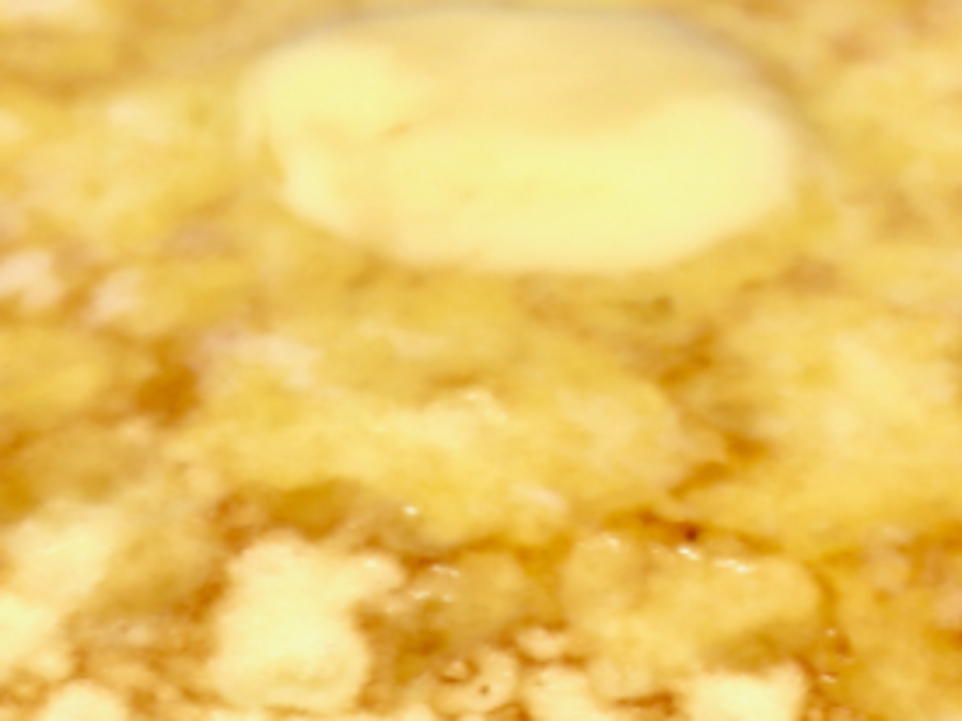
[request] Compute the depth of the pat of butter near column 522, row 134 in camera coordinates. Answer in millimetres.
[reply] 291 mm
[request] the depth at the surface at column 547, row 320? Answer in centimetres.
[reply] 28.2 cm
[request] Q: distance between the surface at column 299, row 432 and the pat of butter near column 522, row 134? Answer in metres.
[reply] 0.028 m
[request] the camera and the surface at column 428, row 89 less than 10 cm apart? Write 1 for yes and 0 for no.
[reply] 0
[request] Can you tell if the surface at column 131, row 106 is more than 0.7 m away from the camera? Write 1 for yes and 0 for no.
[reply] 0
